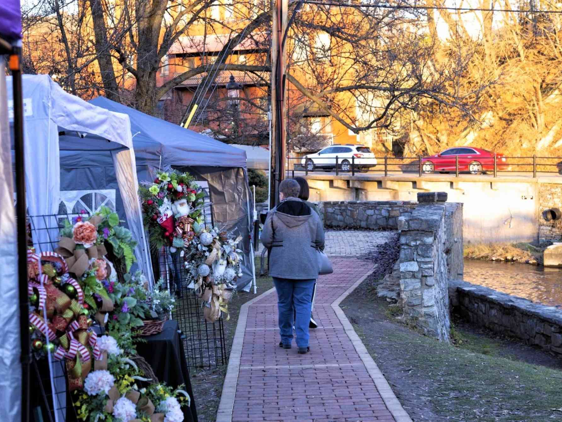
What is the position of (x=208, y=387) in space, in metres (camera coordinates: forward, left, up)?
(6.21, 0.65, -1.58)

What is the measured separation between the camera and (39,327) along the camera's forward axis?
3182mm

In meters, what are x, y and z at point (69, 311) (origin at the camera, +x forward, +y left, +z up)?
(3.35, 1.02, -0.49)

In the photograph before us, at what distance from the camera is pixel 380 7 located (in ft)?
53.3

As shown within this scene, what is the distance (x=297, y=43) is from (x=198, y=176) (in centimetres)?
642

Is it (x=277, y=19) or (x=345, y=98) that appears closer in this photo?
(x=277, y=19)

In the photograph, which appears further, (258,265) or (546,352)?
(258,265)

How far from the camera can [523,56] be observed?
3887 centimetres

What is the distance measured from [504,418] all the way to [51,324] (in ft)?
11.7

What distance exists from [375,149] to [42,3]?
127 ft

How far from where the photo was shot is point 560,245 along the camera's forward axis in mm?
25404

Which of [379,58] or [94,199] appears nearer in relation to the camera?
[94,199]

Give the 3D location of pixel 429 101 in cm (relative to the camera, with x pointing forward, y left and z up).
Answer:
(2005, -428, 317)

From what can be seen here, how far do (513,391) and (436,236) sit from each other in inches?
191

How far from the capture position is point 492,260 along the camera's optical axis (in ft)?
90.5

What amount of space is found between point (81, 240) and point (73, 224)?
22 centimetres

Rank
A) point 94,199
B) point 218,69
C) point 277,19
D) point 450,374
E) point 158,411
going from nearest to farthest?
point 158,411 < point 450,374 < point 94,199 < point 277,19 < point 218,69

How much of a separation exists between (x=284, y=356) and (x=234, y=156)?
4.76 metres

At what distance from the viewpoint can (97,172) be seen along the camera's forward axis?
10632mm

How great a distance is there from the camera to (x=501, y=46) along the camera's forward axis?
1494 inches

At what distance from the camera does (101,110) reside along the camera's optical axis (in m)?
5.86

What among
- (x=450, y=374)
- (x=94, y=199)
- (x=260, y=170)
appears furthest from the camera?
(x=260, y=170)

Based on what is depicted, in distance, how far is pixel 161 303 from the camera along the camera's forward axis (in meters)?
4.67
